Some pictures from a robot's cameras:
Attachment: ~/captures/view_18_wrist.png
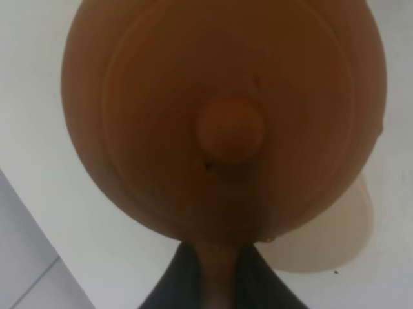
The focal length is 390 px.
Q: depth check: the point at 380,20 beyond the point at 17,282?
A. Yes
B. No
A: B
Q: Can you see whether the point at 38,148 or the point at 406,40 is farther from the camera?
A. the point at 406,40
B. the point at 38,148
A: B
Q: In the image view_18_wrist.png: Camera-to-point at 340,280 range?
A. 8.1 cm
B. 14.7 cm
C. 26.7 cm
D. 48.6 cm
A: C
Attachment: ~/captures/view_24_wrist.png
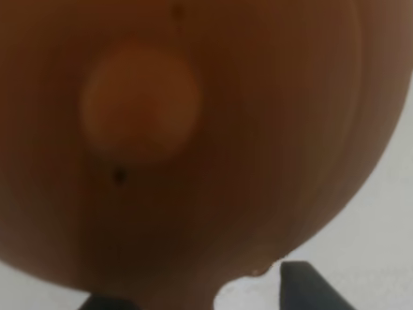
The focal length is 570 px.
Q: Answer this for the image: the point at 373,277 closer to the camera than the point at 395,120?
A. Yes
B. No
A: B
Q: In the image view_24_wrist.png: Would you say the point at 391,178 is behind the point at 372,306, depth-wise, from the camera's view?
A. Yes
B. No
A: B
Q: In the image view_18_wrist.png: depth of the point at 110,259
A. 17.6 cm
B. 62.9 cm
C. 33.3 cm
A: C
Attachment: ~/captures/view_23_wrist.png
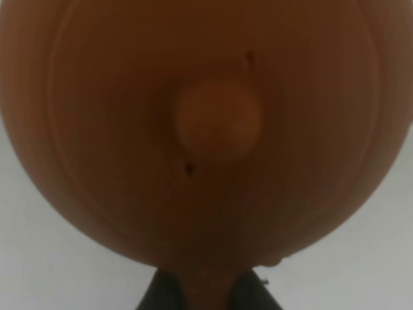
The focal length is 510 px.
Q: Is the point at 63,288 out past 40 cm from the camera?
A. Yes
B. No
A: B
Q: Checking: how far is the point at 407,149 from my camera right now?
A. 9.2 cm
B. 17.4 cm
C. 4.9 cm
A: B
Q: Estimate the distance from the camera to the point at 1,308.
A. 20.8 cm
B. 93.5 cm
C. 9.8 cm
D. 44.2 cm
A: A
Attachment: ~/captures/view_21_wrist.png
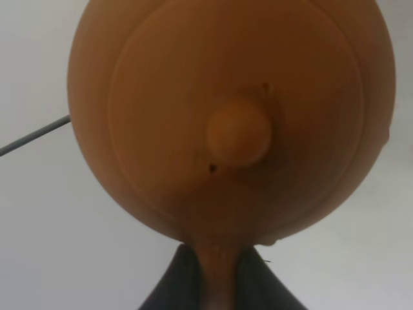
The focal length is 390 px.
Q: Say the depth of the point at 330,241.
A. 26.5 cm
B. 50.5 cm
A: A
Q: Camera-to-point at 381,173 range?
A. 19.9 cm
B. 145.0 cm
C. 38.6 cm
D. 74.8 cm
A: A
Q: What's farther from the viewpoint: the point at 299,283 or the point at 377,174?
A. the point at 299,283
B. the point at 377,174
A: A
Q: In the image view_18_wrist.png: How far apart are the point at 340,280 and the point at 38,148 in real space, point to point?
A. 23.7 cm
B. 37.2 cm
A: A
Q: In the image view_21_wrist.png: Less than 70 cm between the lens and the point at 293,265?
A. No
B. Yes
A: B
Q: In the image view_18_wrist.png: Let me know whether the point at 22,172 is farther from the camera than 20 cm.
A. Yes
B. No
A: A
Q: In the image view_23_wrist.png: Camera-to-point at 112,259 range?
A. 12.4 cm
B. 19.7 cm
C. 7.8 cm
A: B
